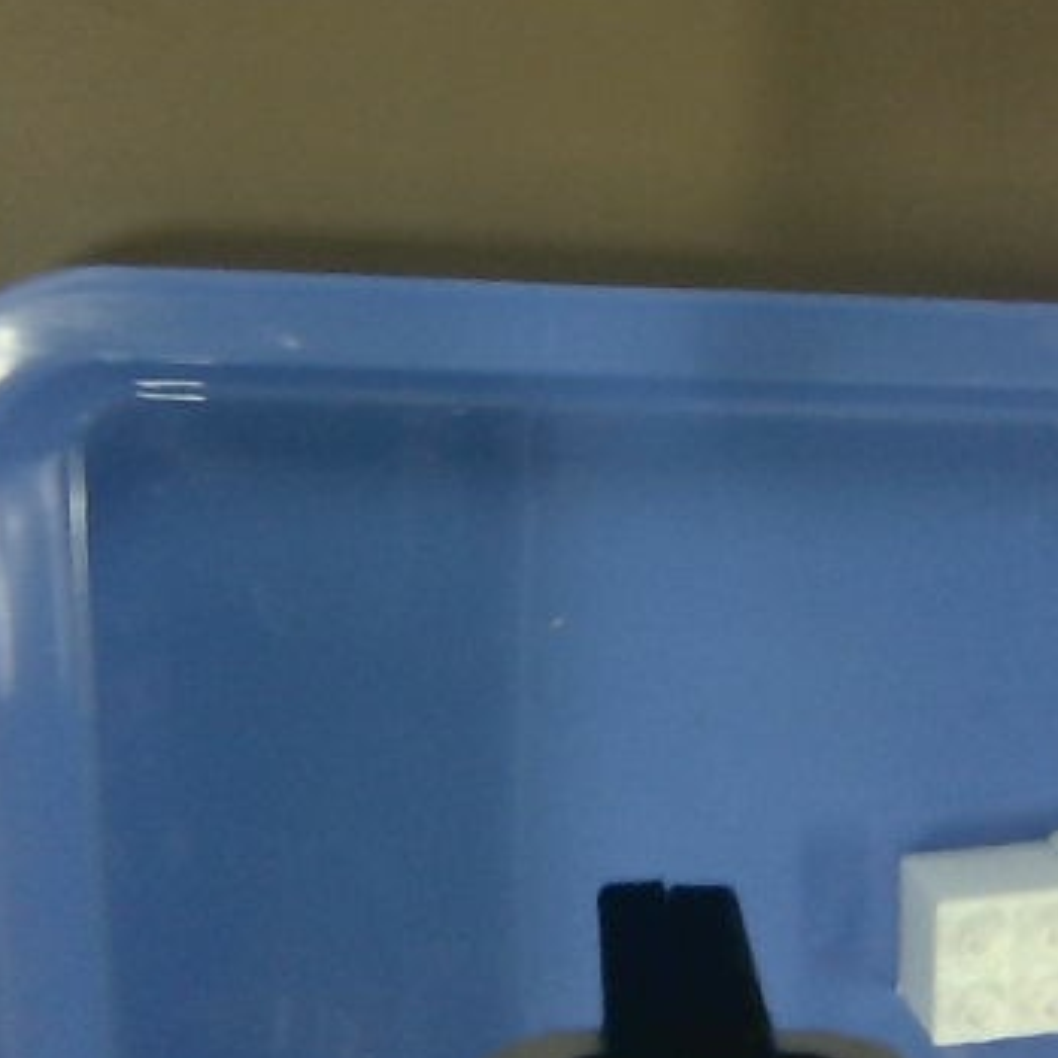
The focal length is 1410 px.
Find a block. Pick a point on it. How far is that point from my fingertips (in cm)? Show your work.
Where the fingertips would meet: at (665, 976), depth ~ 16.0 cm
Block: at (989, 914), depth ~ 27.3 cm
Ahead = object depth - fingertip depth = 27.3 - 16.0 = 11.3 cm
Right of the fingertips ~ 7.2 cm
Down from the fingertips ~ 2.8 cm
Straight-line distance = sqrt(ahead**2 + right**2 + down**2) = sqrt(11.3**2 + 7.2**2 + 2.8**2) = 13.7 cm
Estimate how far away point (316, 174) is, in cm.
24.4
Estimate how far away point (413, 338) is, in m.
0.224
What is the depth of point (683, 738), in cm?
27.6
